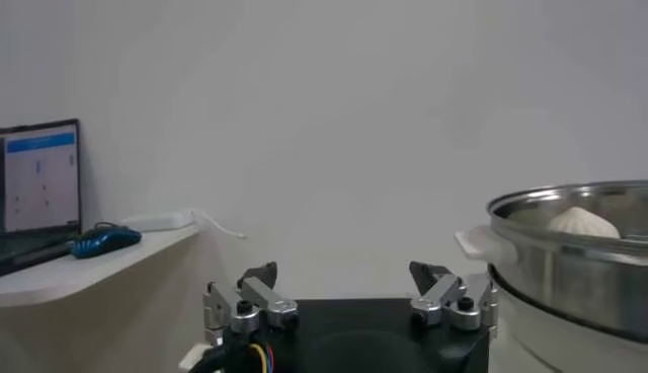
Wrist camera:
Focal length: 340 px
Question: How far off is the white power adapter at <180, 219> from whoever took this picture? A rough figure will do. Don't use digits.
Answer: Sixty-four centimetres

